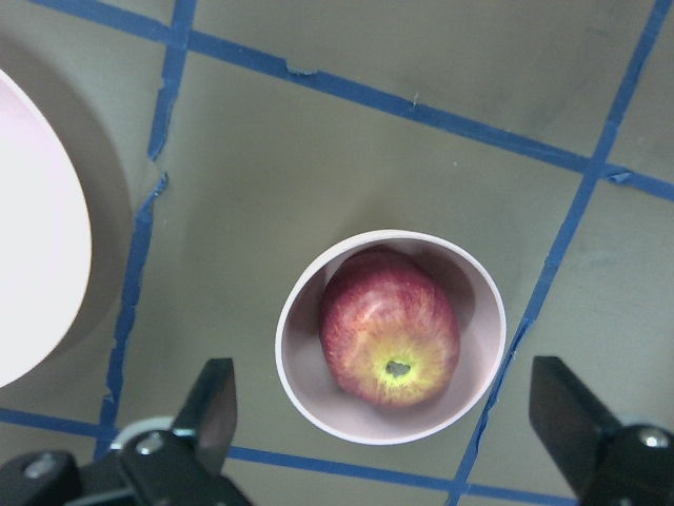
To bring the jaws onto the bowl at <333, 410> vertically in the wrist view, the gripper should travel 70 millimeters down.
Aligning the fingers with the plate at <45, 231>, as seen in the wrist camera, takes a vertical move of 28 millimeters up.
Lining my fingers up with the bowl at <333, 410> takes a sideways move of 20 millimeters left.
